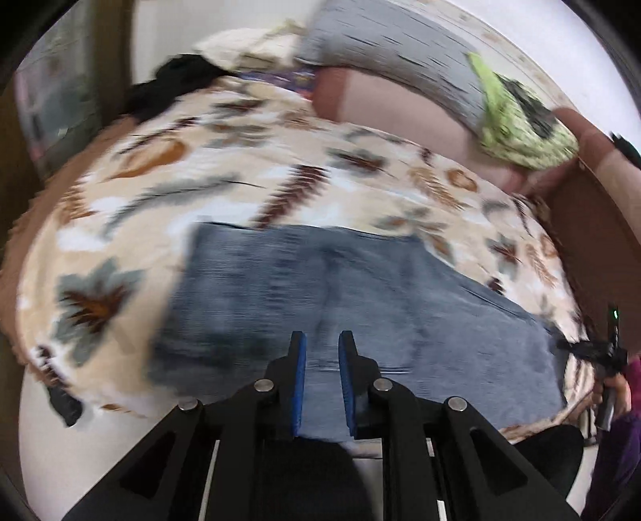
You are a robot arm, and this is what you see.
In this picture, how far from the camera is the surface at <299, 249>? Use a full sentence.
By my estimate, the surface at <299, 249> is 23.0 cm from the camera.

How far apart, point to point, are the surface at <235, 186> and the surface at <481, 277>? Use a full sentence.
The actual distance between the surface at <235, 186> and the surface at <481, 277> is close to 42.9 cm.

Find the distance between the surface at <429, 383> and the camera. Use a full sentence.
The surface at <429, 383> has a depth from the camera of 21.9 cm.

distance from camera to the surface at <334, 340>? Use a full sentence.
The camera is separated from the surface at <334, 340> by 20.2 cm.

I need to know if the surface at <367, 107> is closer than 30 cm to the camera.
No

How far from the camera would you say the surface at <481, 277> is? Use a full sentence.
The range from the camera to the surface at <481, 277> is 36.4 cm.

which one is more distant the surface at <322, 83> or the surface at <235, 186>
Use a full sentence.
In terms of distance to the camera, between the surface at <322, 83> and the surface at <235, 186> the larger belongs to the surface at <322, 83>.

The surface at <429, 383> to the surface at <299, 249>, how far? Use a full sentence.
The estimated distance from the surface at <299, 249> to the surface at <429, 383> is 19.0 cm.

